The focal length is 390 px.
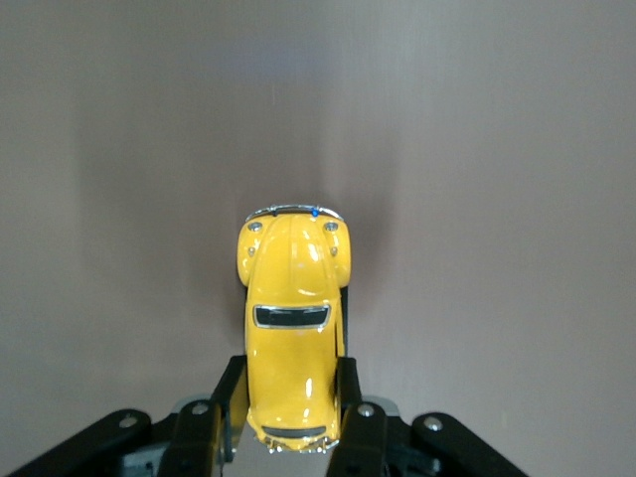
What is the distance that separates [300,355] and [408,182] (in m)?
0.08

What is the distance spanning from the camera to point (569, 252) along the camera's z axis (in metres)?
0.17

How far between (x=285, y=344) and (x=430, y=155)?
0.321 feet

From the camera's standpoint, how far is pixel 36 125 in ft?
0.52

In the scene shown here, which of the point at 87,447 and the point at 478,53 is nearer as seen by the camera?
the point at 87,447

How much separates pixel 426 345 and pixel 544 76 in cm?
12.6

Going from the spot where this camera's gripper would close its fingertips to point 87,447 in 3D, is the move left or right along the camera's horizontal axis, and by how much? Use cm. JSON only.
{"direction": "left", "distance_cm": 5.0}

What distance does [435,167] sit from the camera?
164 mm

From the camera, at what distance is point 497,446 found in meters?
0.18

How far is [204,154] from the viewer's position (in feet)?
0.53

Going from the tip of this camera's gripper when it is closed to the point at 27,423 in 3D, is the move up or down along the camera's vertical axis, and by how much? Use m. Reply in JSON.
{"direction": "down", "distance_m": 0.026}

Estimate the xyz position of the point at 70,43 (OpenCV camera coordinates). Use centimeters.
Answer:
(-10.2, -8.0, 15.5)

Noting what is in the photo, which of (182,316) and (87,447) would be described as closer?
(87,447)

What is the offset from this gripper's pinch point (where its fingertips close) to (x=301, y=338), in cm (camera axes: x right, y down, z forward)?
(0.4, -2.4, -2.4)

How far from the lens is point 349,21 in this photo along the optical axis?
155mm

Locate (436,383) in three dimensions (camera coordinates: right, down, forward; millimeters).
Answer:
(54, 66, 178)

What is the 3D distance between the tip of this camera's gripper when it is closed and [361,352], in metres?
0.03

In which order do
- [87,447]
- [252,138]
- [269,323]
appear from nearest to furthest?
[87,447] < [269,323] < [252,138]

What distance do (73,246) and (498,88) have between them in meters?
0.19

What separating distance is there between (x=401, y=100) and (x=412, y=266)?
71mm

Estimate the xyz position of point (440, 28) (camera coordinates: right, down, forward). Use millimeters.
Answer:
(49, -87, 156)

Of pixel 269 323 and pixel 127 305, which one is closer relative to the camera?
pixel 269 323

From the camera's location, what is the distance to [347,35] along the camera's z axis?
0.511 feet

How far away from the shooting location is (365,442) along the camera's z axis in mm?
98

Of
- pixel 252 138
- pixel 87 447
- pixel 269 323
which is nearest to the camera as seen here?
pixel 87 447

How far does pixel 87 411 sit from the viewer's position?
0.581 ft
